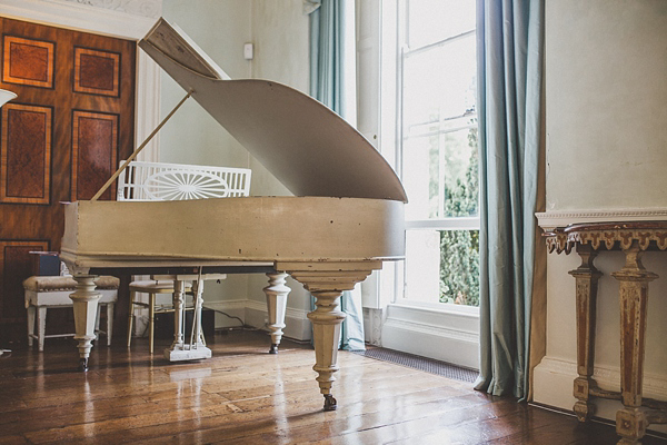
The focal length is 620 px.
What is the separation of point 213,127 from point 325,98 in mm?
1269

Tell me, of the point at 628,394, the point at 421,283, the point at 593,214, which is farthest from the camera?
the point at 421,283

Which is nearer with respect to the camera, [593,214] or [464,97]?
[593,214]

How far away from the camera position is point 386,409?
2678 millimetres

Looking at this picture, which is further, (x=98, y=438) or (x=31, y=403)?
(x=31, y=403)

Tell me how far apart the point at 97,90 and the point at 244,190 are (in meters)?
1.50

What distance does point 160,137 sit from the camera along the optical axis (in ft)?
16.1

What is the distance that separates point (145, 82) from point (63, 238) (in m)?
2.01

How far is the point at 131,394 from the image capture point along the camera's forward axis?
2.92 metres

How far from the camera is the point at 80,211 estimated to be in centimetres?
263

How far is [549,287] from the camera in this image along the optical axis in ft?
9.05

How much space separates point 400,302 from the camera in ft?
13.6

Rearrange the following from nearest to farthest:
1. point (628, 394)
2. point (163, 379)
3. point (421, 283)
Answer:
point (628, 394)
point (163, 379)
point (421, 283)

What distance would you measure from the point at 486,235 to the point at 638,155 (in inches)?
32.6

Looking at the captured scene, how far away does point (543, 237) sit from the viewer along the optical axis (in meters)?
2.80

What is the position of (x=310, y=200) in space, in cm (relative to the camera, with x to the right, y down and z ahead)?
(-8, -8, 216)

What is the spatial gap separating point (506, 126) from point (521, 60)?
312 millimetres

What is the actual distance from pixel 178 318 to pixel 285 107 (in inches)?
69.6

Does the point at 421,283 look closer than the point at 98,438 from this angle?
No

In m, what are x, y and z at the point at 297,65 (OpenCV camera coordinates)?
(-0.29, -1.24, 4.87)

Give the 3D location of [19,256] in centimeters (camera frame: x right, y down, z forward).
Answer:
(-225, 24, 441)

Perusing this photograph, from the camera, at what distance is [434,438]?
2.28m

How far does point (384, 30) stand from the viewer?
4172 mm
